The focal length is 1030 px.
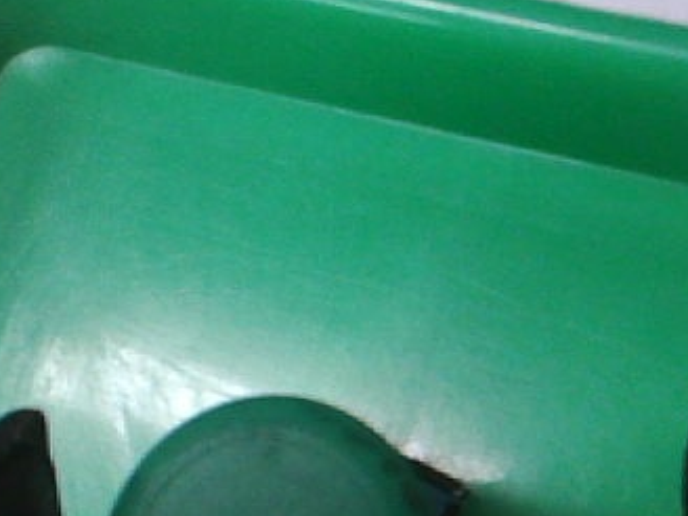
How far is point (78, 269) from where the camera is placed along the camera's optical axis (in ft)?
0.686

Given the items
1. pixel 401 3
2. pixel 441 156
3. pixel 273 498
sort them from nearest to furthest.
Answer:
pixel 273 498, pixel 401 3, pixel 441 156

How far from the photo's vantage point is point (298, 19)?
0.194m

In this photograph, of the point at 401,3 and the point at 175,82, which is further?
the point at 175,82

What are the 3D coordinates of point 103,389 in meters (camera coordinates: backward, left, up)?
(-0.202, 0.046, -0.025)

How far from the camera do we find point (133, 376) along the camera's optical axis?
20.2 cm

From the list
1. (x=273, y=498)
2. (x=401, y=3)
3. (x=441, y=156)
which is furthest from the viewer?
(x=441, y=156)

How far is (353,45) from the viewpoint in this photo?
0.194 metres

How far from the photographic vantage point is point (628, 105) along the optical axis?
18.5cm

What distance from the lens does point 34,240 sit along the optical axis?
0.212m

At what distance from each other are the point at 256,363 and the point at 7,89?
0.082 meters

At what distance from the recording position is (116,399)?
20.2 centimetres

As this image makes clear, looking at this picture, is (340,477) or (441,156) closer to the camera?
(340,477)

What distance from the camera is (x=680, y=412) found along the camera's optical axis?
188 mm

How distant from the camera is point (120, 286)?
207 mm

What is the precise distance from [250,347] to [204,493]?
0.086m

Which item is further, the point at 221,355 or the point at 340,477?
the point at 221,355

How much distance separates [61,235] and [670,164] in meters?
0.121

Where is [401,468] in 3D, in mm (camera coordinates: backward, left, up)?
(-118, -7, -24)

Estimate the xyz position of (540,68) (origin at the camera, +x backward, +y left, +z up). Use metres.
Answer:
(-0.184, -0.035, 0.034)

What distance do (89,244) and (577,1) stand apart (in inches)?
4.40

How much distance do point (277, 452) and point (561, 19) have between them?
0.333ft

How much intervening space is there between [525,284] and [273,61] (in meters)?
0.066
